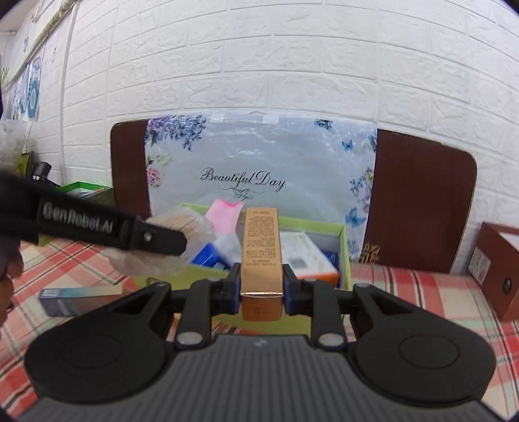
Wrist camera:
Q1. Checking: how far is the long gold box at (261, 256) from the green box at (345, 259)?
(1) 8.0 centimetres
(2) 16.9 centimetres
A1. 2

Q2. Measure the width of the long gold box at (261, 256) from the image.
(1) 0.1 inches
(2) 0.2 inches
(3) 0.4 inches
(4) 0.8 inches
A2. 4

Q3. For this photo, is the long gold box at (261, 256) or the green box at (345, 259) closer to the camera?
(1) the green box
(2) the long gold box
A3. 2

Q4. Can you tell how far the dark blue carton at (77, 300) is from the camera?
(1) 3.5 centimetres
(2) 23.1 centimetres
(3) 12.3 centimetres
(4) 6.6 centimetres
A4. 2

